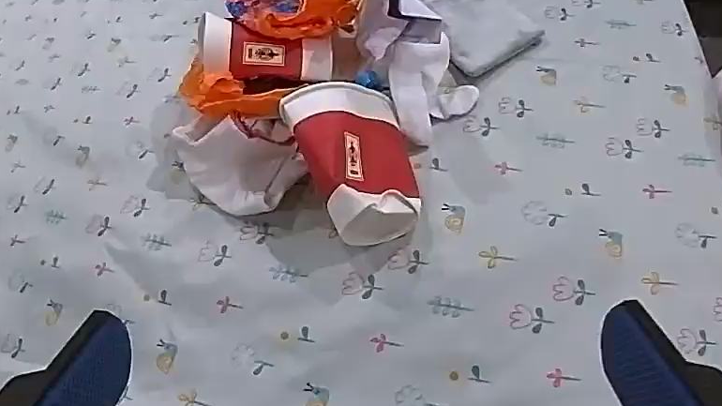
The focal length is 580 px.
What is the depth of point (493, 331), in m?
0.30
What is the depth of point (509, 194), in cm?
34.9
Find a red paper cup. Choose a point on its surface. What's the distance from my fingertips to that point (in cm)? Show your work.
Where the fingertips would meet: at (360, 290), depth ≈ 13.1 cm
Red paper cup: at (351, 142), depth ≈ 33.6 cm
Ahead = object depth - fingertip depth = 33.6 - 13.1 = 20.5 cm
Right of the fingertips ≈ -0.6 cm
Down from the fingertips ≈ -3.3 cm
Straight-line distance = √(ahead² + right² + down²) = √(20.5² + (-0.6)² + (-3.3)²) = 20.8 cm
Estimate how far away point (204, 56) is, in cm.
37.4
